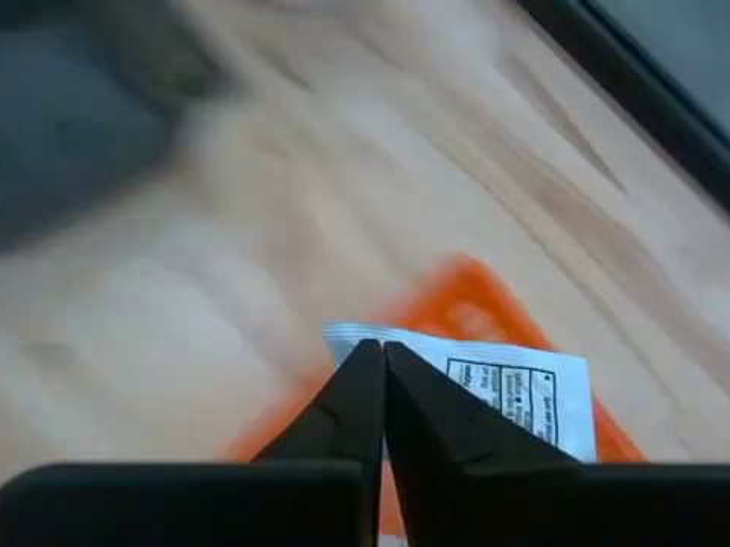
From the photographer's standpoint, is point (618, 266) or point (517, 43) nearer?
point (618, 266)

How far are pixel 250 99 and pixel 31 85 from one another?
87mm

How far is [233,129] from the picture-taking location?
211mm

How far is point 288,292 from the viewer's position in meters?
0.198

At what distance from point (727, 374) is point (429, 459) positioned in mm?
254

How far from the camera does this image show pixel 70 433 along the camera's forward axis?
0.161m

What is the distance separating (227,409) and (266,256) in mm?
62

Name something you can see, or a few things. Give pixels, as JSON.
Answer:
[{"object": "packet", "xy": [508, 389]}]

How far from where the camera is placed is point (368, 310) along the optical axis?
20.7 cm

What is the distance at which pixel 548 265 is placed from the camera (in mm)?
242

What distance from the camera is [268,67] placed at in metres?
0.225

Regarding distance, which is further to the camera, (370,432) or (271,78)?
(271,78)

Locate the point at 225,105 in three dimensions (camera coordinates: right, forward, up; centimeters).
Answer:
(-6.1, 21.3, 7.3)

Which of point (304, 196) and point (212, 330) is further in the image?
point (304, 196)

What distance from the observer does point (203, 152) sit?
0.204m

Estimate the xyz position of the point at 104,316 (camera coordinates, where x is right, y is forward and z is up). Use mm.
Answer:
(-95, 174, -16)

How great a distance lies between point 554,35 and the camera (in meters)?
0.288
